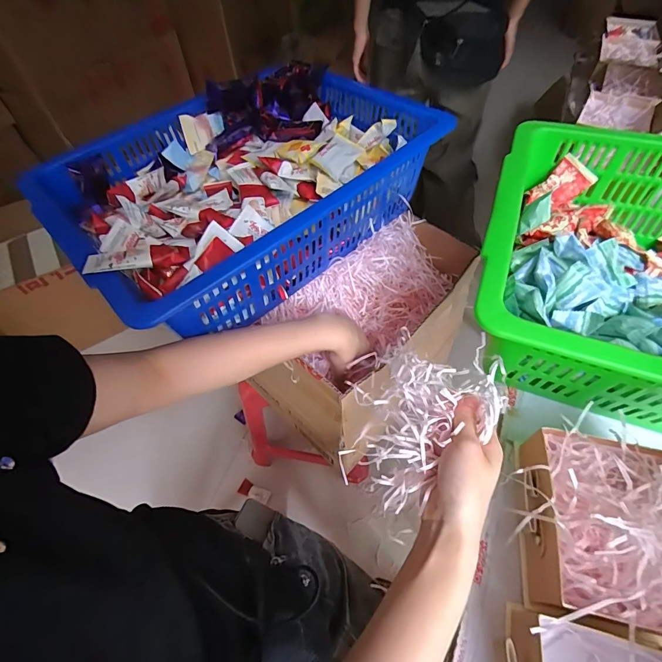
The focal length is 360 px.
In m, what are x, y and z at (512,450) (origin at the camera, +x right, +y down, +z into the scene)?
(0.185, 0.122, 0.371)

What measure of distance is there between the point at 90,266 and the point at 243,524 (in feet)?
1.297

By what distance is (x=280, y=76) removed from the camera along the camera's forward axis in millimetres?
559

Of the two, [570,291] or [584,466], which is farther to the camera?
[570,291]

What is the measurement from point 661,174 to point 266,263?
0.515m

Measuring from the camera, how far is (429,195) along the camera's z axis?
120.8 centimetres

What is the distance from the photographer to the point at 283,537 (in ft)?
1.665

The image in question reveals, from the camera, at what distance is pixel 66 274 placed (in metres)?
1.107

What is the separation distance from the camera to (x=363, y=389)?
412 mm

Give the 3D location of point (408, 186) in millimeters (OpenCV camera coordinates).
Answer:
(114, -213, 539)

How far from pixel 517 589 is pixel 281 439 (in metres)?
0.834

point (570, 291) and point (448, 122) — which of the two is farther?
point (448, 122)

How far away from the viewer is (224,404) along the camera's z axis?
3.674 feet

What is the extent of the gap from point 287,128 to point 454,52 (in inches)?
20.58

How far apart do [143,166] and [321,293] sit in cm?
32.2

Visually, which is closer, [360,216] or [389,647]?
[389,647]

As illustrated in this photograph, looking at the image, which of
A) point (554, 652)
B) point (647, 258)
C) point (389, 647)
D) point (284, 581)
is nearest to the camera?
point (389, 647)

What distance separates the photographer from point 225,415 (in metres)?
1.110

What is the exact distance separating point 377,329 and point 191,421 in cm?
78.9

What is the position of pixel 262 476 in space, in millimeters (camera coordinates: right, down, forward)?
(-192, 410, 1023)

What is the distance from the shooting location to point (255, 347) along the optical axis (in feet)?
1.328

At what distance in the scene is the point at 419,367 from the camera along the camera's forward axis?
0.352 m

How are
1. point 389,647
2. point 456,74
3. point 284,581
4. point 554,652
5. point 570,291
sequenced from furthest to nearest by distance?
1. point 456,74
2. point 284,581
3. point 570,291
4. point 554,652
5. point 389,647
